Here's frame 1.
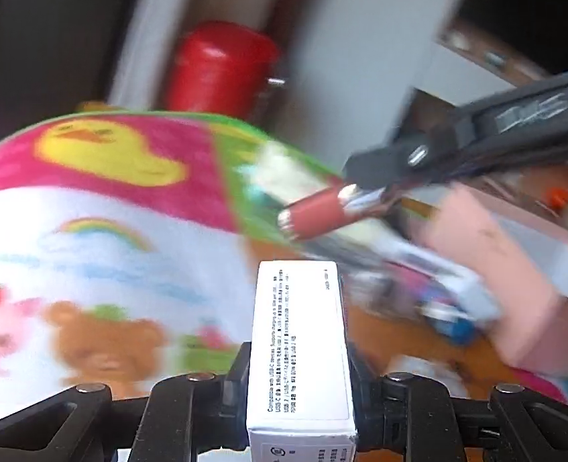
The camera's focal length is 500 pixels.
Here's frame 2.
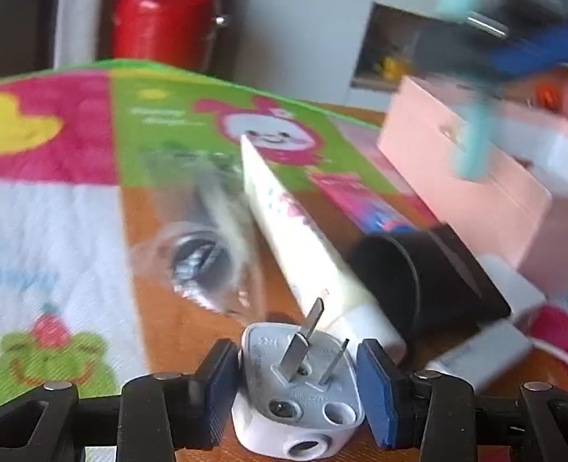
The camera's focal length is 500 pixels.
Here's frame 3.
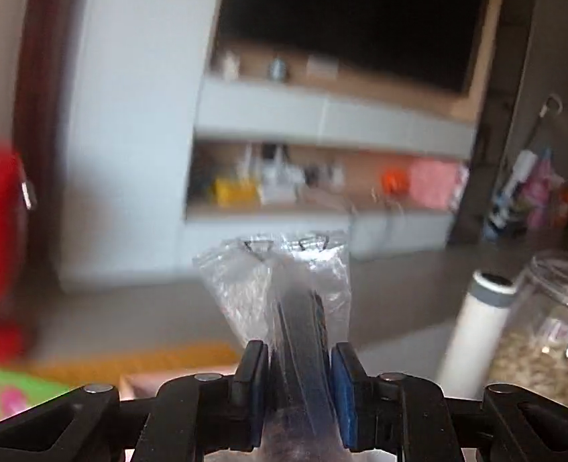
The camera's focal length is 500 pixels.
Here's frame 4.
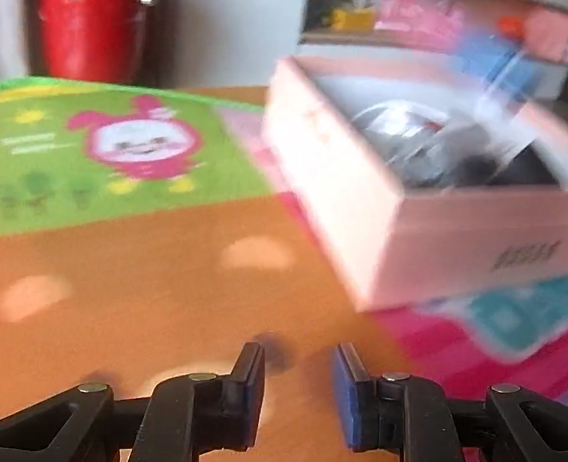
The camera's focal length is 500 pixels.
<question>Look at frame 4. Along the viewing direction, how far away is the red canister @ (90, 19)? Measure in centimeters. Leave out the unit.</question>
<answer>99.2</answer>
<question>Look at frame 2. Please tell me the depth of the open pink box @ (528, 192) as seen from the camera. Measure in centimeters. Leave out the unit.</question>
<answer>24.9</answer>
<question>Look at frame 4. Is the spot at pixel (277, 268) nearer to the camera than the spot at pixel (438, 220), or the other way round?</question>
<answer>spot at pixel (438, 220)</answer>
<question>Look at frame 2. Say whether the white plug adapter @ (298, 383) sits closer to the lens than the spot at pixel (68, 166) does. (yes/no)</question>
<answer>yes</answer>
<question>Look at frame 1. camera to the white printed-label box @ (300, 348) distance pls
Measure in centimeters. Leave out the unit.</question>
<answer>11.3</answer>
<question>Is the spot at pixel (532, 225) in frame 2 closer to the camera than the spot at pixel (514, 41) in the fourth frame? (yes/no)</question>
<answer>yes</answer>
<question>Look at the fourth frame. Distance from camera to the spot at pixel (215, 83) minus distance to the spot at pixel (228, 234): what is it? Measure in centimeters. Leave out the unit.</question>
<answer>145.2</answer>
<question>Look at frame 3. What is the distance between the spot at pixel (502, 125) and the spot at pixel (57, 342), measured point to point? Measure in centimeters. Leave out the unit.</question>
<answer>279.6</answer>
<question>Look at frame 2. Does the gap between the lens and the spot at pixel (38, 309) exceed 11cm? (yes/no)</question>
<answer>yes</answer>
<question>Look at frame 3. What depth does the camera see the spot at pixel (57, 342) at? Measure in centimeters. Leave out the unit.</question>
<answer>137.5</answer>
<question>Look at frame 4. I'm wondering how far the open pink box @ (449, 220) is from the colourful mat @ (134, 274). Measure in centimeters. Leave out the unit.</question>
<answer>15.8</answer>
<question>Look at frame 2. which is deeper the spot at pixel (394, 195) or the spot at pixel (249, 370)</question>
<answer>spot at pixel (394, 195)</answer>
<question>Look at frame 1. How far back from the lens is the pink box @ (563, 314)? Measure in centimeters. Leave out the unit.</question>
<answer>32.9</answer>
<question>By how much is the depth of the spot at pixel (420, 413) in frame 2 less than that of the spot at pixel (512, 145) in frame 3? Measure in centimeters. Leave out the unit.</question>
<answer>306.0</answer>
